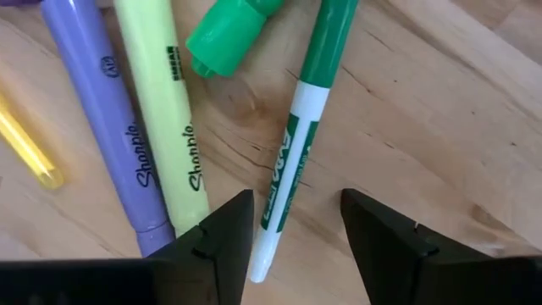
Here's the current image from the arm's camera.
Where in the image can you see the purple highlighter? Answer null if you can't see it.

101,119

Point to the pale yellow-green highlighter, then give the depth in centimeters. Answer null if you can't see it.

161,110, 9 centimeters

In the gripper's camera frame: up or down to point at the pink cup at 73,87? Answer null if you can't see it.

null

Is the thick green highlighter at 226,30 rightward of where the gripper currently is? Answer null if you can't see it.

Nope.

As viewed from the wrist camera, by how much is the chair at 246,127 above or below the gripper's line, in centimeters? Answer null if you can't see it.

null

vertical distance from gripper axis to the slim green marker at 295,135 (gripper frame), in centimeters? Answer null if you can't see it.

Up by 3 centimeters.

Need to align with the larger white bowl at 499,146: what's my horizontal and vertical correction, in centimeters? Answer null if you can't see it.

null

